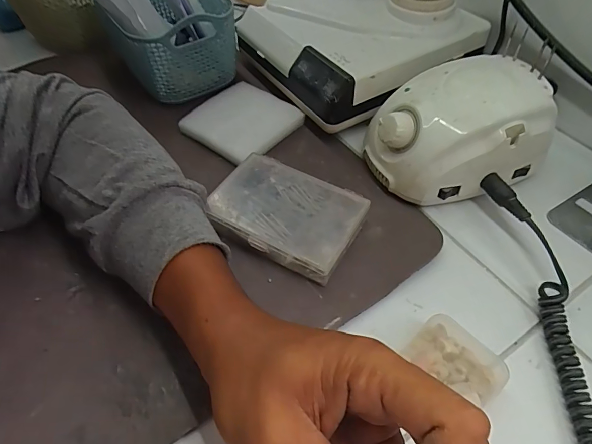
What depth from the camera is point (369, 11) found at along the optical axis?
1.311ft

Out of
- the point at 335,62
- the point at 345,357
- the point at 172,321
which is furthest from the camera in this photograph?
the point at 335,62

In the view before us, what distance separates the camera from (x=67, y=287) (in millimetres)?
293

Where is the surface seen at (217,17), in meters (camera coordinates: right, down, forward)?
(-0.078, -0.203, 0.380)

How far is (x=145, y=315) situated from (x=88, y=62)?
37.9cm

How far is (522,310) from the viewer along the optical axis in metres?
0.278

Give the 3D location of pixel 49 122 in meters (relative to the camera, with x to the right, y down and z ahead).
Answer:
(-0.178, -0.072, 0.277)

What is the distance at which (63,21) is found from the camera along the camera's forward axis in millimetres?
456

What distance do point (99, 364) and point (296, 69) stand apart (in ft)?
1.011

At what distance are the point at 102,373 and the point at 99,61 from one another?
0.388 m

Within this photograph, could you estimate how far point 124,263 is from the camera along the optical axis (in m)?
0.254

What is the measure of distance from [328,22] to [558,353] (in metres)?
0.370

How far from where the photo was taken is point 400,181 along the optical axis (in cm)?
32.2

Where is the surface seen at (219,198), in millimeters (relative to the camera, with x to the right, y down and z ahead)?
(-62, -20, 314)

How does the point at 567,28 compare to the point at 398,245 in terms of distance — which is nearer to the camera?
the point at 398,245

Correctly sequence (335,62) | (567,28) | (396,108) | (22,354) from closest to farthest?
(22,354) → (396,108) → (335,62) → (567,28)

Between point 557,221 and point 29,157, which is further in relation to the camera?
point 557,221

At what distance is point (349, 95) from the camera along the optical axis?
34.9cm

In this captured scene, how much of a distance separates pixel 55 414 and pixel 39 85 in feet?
0.756

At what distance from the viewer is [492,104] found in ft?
0.974

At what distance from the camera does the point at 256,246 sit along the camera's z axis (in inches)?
11.56

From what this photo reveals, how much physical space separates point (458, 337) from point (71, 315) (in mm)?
272

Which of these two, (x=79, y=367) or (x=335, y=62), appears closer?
(x=79, y=367)
